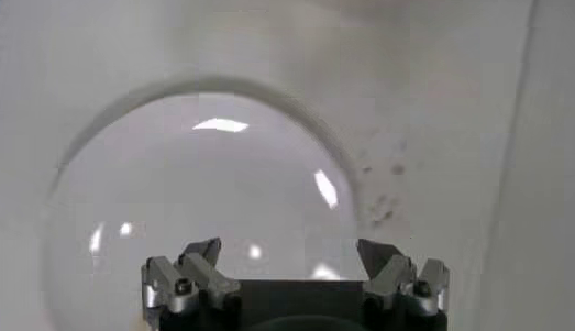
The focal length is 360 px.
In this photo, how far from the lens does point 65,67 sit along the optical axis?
33.9 centimetres

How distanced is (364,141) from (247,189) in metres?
0.145

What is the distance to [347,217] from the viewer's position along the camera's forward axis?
1.337 ft

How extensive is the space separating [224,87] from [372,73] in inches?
6.72

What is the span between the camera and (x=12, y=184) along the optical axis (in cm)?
33.0

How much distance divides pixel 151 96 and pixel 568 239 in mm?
454

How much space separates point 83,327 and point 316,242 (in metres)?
0.252

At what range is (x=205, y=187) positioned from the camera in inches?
14.71

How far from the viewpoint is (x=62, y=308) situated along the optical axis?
0.343m

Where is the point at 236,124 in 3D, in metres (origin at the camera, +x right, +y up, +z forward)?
(-0.053, 0.042, 0.374)

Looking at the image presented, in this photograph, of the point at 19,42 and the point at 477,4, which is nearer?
the point at 19,42

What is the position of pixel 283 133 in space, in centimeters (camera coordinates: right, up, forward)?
(-0.5, 3.4, 38.5)

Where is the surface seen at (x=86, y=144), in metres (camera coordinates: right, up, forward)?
(-0.194, 0.020, 0.337)

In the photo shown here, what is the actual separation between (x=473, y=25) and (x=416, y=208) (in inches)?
9.35

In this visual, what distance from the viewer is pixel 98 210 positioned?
34.7cm

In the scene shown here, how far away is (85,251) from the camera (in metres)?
0.346

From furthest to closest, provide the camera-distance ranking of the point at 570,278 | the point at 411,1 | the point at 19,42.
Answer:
1. the point at 411,1
2. the point at 570,278
3. the point at 19,42

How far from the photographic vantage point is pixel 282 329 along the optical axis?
0.133 metres

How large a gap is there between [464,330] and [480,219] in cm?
14.1

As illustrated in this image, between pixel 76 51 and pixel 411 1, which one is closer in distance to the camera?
pixel 76 51

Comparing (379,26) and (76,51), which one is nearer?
(76,51)

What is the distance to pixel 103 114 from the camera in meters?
0.348

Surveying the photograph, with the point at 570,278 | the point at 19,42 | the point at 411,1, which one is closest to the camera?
the point at 19,42
